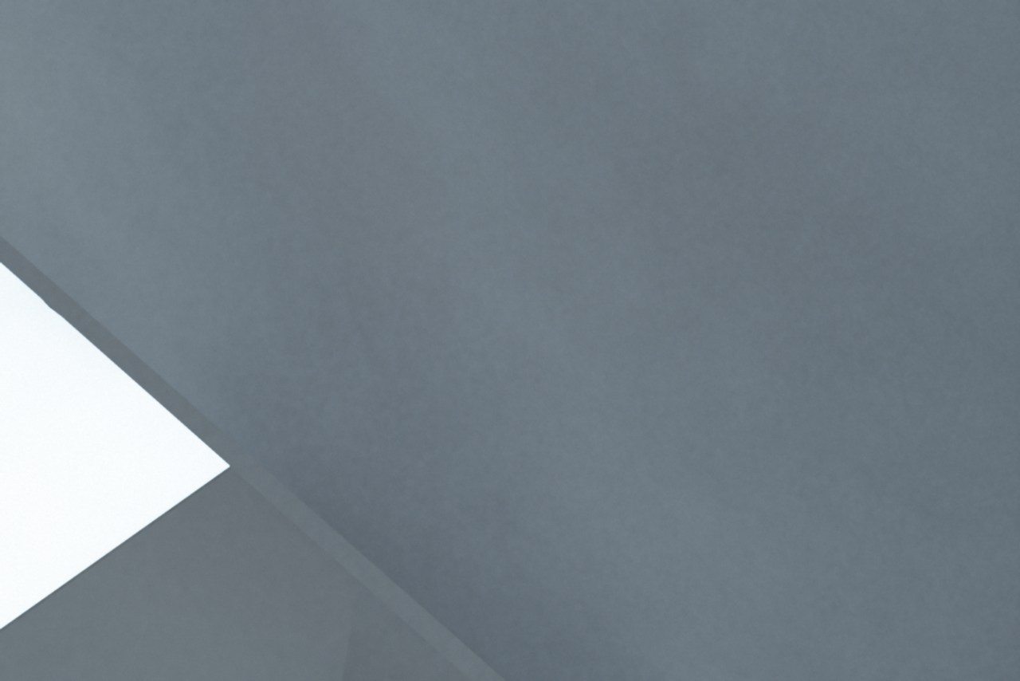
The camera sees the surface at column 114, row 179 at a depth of 65 centimeters.
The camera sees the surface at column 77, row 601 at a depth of 75 centimeters.
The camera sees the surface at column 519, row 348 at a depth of 57 centimeters.
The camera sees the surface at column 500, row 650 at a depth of 63 centimeters.
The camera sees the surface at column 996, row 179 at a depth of 45 centimeters.
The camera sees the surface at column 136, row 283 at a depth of 66 centimeters.
